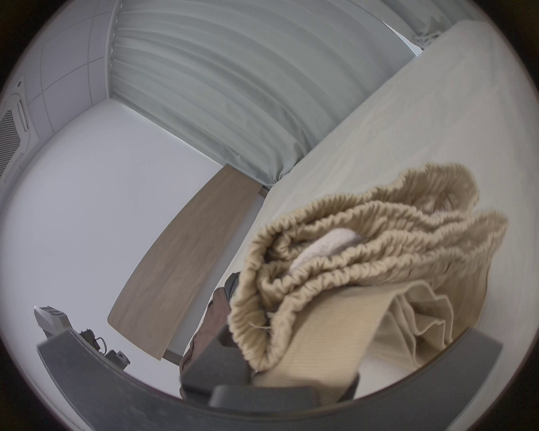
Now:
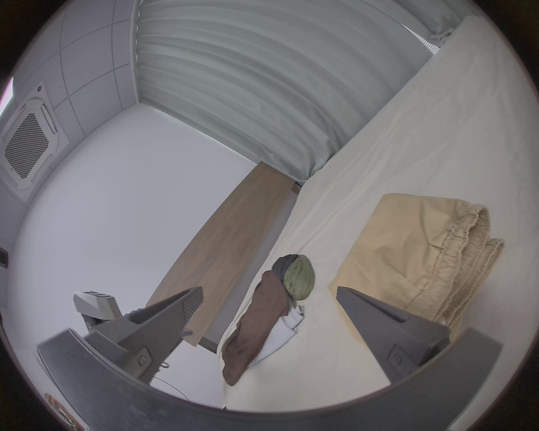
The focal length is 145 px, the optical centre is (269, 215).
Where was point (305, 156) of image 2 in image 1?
[272, 159]
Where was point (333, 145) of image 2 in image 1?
[301, 148]
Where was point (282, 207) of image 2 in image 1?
[247, 213]
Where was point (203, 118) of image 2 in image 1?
[169, 116]
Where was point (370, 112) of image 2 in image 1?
[341, 115]
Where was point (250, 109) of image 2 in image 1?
[216, 108]
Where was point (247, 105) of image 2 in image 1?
[213, 104]
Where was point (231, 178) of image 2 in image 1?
[194, 182]
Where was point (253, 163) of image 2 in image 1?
[219, 165]
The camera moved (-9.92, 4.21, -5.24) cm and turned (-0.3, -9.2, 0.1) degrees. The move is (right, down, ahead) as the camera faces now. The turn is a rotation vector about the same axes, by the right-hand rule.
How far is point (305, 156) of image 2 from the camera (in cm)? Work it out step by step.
In image 1: (272, 159)
Lens distortion: small
Without the rotation = (272, 159) rotated by (0.3, 9.2, -0.1) degrees = (296, 157)
Shift in x = 296 - 305 = -9 px, too small to triangulate
Depth ~ 114.3 cm
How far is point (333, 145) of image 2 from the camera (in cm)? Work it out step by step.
In image 1: (301, 148)
Lens distortion: too large to triangulate
Depth ~ 95.5 cm
